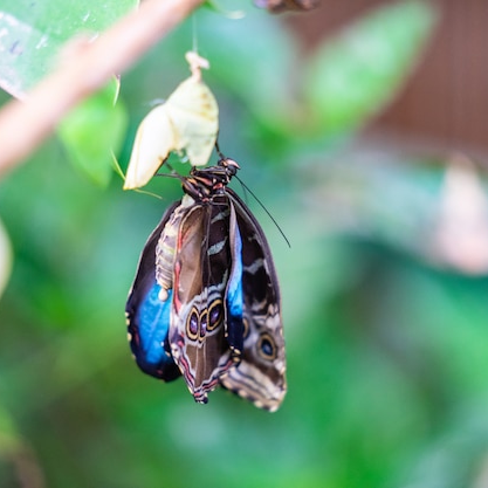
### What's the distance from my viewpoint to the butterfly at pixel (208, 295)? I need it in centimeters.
The camera is 27.7 cm from the butterfly at pixel (208, 295).

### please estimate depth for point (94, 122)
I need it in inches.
That's 11.3 in.

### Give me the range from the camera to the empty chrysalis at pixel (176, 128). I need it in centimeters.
Close to 27.2 cm.

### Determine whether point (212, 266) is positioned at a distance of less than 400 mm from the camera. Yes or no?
Yes.

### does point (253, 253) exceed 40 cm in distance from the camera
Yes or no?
No.

